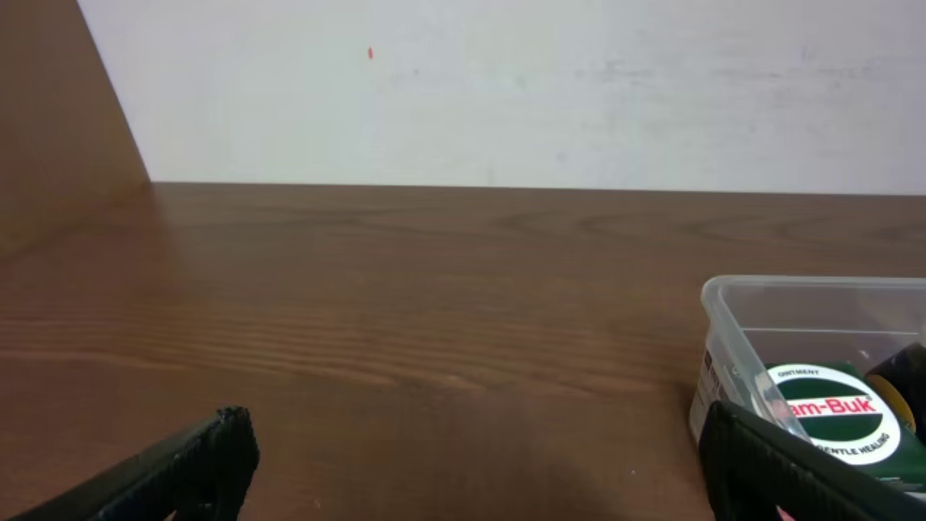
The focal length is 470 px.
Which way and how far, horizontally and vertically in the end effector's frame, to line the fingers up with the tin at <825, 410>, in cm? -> right 16.8 cm / down 8.5 cm
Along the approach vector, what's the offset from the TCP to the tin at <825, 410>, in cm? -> 9.4 cm
